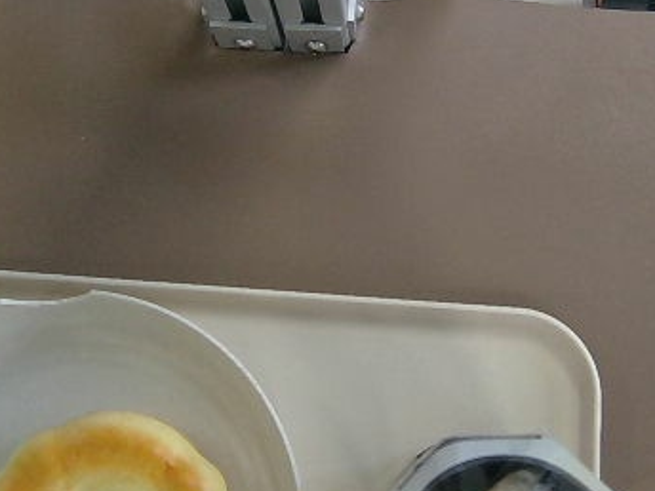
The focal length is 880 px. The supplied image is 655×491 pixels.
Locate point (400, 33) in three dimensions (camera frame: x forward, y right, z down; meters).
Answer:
(0.415, 0.035, -0.101)

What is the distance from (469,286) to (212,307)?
11.2 cm

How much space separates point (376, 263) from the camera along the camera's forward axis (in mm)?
389

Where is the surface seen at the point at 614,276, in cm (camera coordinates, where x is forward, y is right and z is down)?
(37.9, 12.6, 1.4)

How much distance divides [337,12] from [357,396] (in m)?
0.165

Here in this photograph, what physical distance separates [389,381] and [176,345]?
3.53 inches

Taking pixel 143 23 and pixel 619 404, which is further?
pixel 143 23

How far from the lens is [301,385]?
378 millimetres

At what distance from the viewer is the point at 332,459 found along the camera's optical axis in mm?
370

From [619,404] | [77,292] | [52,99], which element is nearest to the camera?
[619,404]

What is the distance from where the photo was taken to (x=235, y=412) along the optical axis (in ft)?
1.185

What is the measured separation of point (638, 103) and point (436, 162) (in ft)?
0.323

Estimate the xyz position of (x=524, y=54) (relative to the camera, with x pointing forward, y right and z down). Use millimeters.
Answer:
(407, 93, -90)

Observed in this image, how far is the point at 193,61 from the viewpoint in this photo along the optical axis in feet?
1.381

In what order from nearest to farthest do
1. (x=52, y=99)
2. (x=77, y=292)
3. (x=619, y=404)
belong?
(x=619, y=404)
(x=77, y=292)
(x=52, y=99)

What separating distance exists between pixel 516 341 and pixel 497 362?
12 mm

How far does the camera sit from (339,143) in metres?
0.404

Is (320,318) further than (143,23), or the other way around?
(143,23)

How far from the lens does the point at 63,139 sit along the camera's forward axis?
16.43 inches

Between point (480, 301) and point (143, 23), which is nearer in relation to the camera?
point (480, 301)

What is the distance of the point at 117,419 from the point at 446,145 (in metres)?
0.183

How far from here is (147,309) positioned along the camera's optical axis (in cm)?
36.6

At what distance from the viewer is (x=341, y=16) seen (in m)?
0.381
